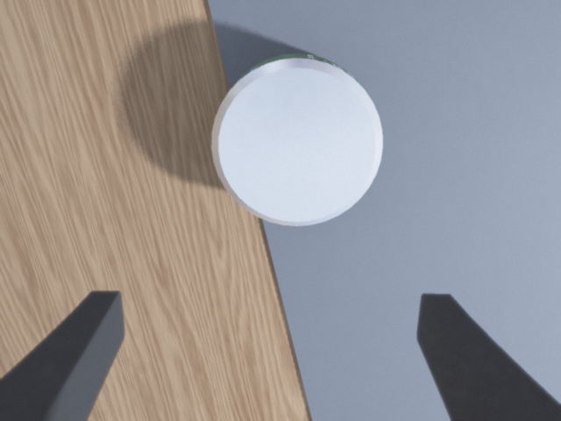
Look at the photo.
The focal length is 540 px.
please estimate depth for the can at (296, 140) About 26.1 centimeters.
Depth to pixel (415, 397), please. About 35.6 centimeters.
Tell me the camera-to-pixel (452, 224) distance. About 31.2 centimeters.
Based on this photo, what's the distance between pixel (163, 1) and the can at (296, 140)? About 10.1 centimeters.
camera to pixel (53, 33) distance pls About 28.1 centimeters.
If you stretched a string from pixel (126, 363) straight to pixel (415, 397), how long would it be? About 19.2 centimeters.
